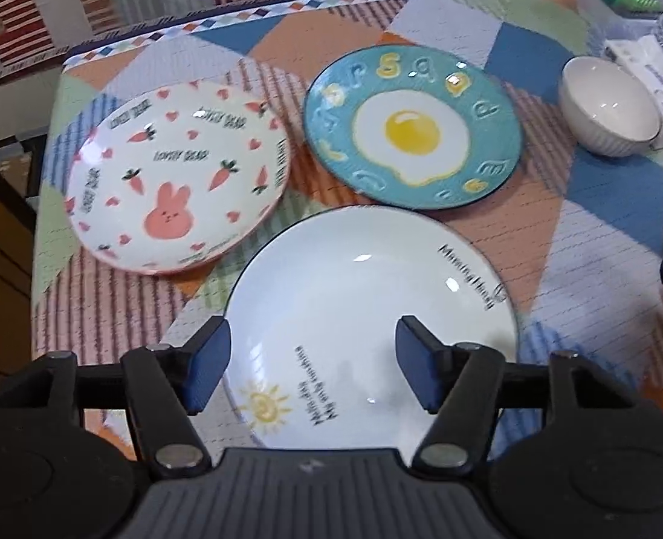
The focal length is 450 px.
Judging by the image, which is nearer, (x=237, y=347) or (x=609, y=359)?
(x=237, y=347)

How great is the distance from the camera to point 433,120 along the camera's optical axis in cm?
39.9

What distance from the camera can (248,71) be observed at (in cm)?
43.7

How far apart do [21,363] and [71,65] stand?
1.313ft

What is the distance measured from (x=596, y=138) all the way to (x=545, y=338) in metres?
0.192

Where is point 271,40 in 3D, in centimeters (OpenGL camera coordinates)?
(-6.7, 25.6, -45.9)

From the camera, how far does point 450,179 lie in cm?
37.3

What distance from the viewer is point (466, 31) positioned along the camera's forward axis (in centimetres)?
47.1

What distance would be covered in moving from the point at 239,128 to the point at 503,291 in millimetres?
263

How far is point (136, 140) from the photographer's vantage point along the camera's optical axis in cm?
38.5

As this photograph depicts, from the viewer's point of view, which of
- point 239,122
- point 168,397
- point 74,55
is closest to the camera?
point 168,397

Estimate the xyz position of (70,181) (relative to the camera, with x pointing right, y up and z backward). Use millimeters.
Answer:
(-225, 72, -338)

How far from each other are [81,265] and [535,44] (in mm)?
556

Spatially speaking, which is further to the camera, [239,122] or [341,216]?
[239,122]

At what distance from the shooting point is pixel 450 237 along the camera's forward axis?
1.008 ft

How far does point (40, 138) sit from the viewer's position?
131.8 cm

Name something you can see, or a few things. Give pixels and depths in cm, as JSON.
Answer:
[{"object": "rabbit-and-carrot plate", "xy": [182, 191], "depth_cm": 36.5}, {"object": "teal fried-egg plate", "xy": [415, 127], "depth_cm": 39.6}, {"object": "patchwork tablecloth", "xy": [605, 221], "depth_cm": 36.4}, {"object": "white sun plate", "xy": [364, 307], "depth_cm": 30.9}, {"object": "white bowl", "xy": [608, 106], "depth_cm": 38.9}]

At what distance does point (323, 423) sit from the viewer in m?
0.275
